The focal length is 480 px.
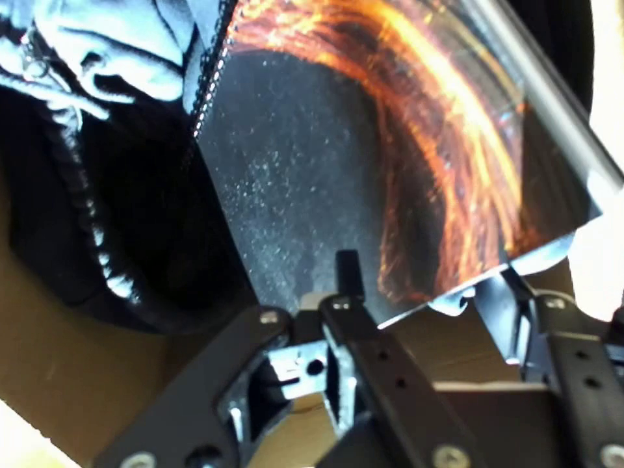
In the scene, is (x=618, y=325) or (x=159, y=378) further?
(x=159, y=378)

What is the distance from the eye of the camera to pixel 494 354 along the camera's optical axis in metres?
0.330

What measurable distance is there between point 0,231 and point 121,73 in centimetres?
10.7

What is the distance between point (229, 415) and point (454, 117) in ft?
0.299

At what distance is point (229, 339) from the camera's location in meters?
0.110

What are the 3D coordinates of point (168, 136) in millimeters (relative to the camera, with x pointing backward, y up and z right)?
(-301, 60, -89)

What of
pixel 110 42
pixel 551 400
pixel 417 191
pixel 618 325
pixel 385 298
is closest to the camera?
pixel 551 400

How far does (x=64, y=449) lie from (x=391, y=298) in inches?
8.46

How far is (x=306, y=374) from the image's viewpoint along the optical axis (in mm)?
119

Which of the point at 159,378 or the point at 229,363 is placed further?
the point at 159,378

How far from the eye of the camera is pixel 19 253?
0.268 m

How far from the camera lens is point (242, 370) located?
0.099 m

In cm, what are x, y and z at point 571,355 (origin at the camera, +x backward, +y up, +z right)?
(-9.5, -2.5, 5.3)

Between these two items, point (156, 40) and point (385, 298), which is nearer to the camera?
point (385, 298)

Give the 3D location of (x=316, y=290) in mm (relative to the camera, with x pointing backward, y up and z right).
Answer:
(-194, -23, 2)

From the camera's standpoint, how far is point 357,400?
0.319 ft

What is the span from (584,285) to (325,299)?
0.616 feet

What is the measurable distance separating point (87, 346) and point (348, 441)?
0.270 meters

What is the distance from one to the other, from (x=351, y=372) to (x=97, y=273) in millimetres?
229

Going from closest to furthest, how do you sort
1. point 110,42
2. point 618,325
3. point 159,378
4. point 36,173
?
point 618,325
point 110,42
point 36,173
point 159,378

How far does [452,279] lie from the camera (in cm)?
13.8

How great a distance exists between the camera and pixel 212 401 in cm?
9.1

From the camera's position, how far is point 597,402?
8.0 centimetres
